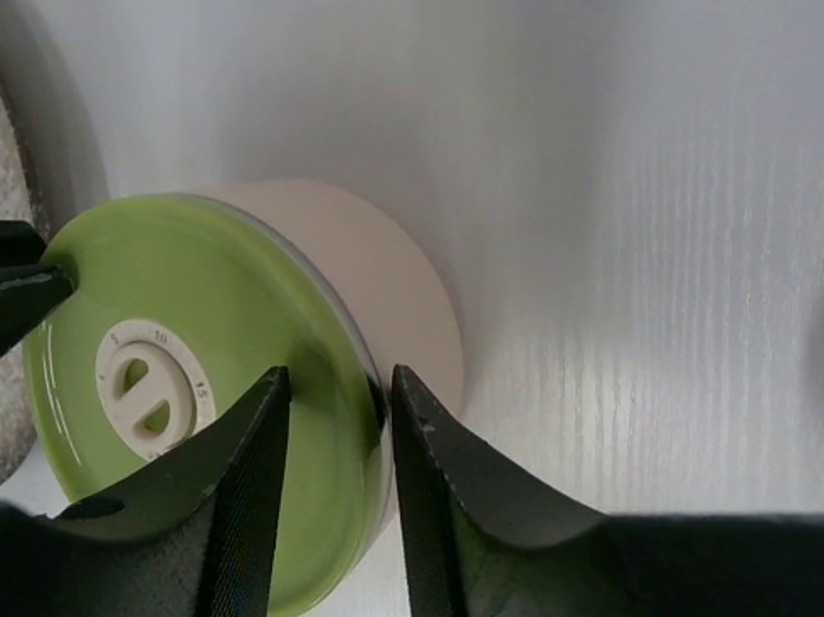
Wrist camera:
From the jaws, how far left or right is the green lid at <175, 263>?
3.9 cm to the left.
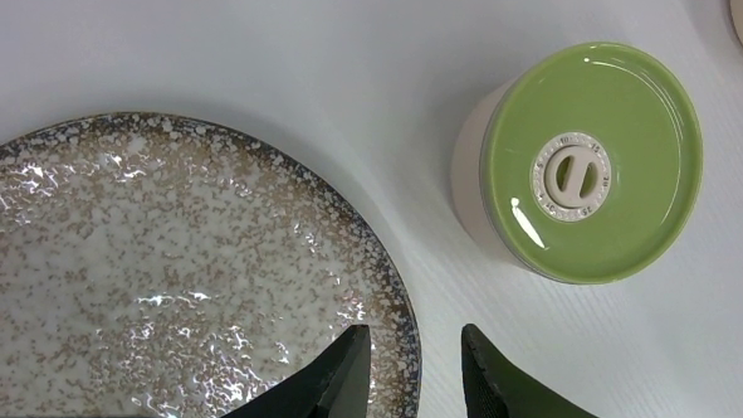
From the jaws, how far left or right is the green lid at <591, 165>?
8.8 cm to the right.
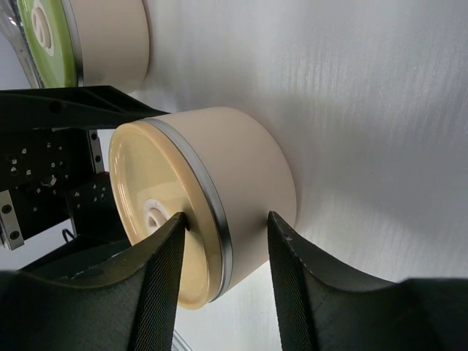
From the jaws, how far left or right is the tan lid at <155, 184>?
3.9 cm to the left.
